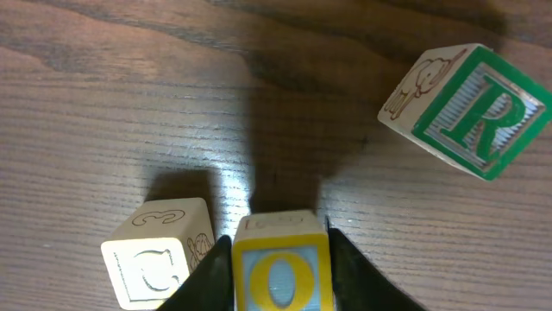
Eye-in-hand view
(1) the surface at x=445, y=104 further from lens than the surface at x=171, y=28
1) No
2) Yes
Solution: 1
(2) the surface at x=159, y=273 further from lens than the surface at x=62, y=237
1) No
2) Yes
Solution: 1
(3) the surface at x=116, y=269 further from lens than the surface at x=461, y=119
1) Yes
2) No
Solution: 1
(4) How far away from the viewer does the surface at x=152, y=269 sit?
1) 9.6 centimetres
2) 5.1 centimetres
Solution: 1
(5) How far is the surface at x=461, y=119 away from the surface at x=159, y=273?
1) 20.6 centimetres
2) 10.6 centimetres
Solution: 2
